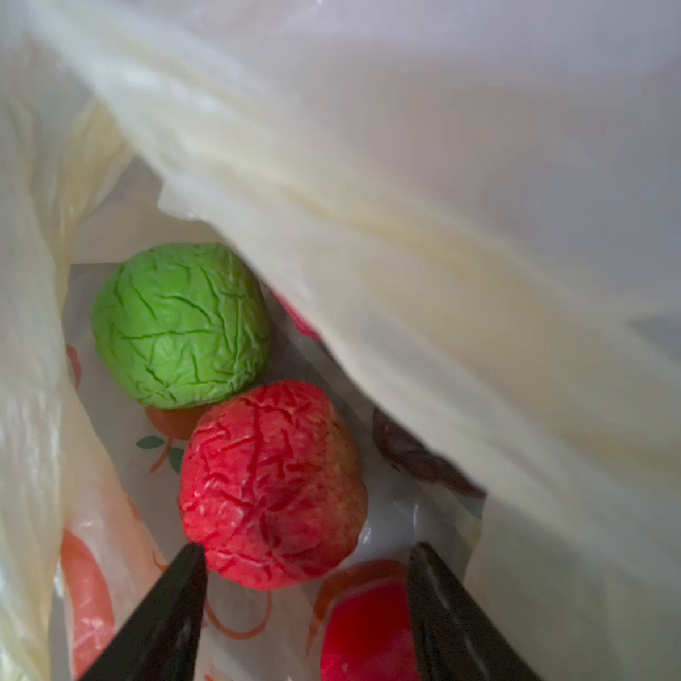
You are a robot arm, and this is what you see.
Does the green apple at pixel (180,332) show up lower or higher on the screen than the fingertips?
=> higher
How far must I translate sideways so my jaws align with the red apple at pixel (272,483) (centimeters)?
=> left by 1.4 cm
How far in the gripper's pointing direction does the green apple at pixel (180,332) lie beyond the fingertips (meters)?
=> ~0.046 m
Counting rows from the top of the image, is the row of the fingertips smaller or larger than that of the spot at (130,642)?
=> smaller
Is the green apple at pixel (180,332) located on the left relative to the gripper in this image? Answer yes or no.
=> yes
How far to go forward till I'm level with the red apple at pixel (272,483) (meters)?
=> ~0.018 m
